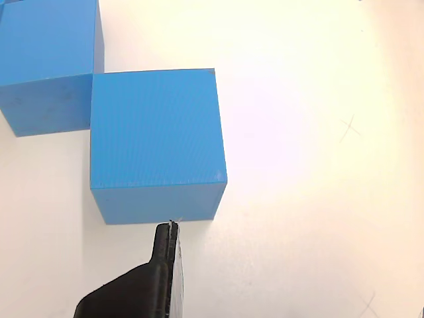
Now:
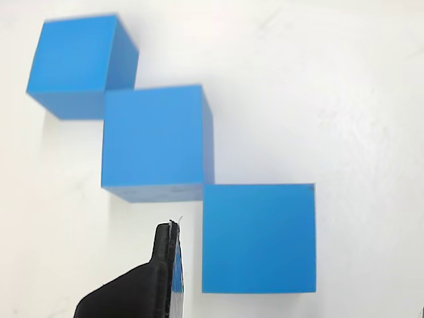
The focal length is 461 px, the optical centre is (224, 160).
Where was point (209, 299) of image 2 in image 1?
[101, 231]
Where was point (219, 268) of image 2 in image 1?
[111, 151]
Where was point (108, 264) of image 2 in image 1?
out of view
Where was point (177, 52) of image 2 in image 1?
out of view
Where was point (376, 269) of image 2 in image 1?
[297, 191]
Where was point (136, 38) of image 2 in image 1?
out of view
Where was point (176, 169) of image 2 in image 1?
[66, 55]
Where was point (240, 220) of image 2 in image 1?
[135, 97]
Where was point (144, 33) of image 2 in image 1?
out of view
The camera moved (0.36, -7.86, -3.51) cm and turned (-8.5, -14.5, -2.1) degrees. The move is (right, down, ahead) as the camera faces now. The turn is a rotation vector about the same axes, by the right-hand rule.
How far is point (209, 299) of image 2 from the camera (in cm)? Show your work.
In image 1: (101, 231)
Lens distortion: too large to triangulate
Depth by eye ~ 25.0 cm
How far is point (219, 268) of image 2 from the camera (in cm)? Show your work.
In image 1: (111, 151)
Lens distortion: small
Corrected for the turn = (111, 151) rotated by (8.5, 14.5, 2.1) degrees = (231, 81)
Disparity in y = 81 - 268 = -187 px
Pixels from centre = 81 - 160 = -79 px
Depth = (focal length * move down - pixels from centre * move ahead) / disparity = (461 * (-7.86) - (-79) * (-3.51)) / (-187) = (-3623.46 - 277.29) / (-187) = -3900.75 / (-187) = 20.9 cm
